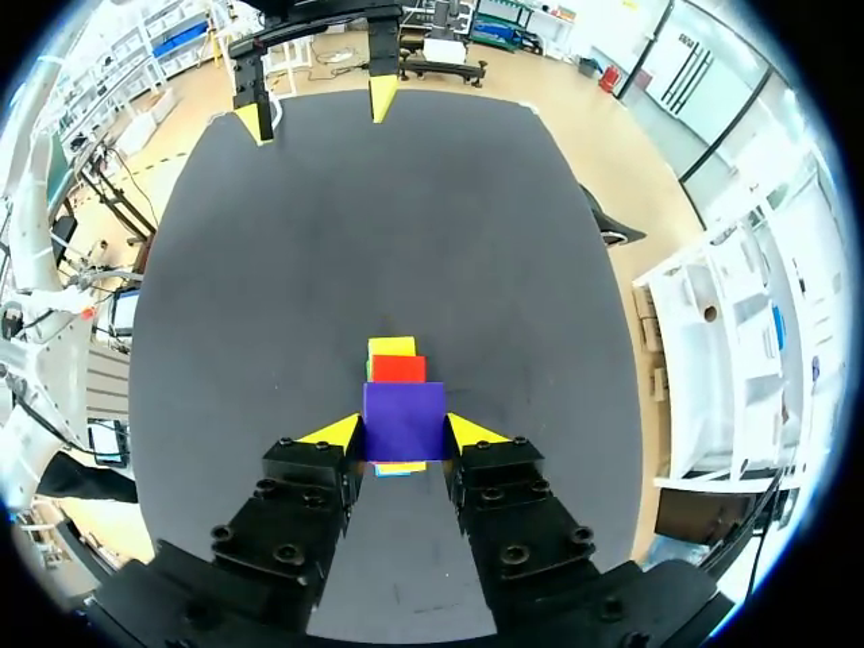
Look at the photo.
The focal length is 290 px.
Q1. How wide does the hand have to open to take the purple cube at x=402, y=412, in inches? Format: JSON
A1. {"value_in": 1.4}

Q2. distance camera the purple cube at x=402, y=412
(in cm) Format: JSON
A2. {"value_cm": 12.1}

